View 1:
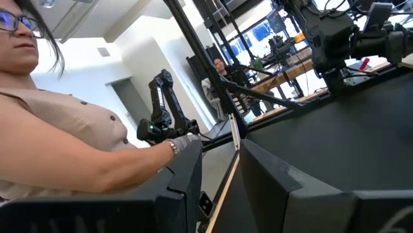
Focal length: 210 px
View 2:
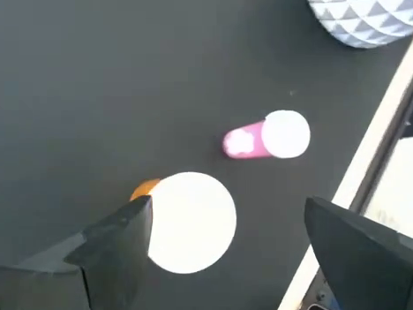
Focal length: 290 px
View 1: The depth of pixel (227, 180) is 61.4 centimetres.
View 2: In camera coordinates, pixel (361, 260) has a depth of 7.3 centimetres.
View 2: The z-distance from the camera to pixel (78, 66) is 17.8 centimetres.
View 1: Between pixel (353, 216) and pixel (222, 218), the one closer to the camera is pixel (353, 216).
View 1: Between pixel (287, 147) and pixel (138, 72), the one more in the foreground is pixel (287, 147).
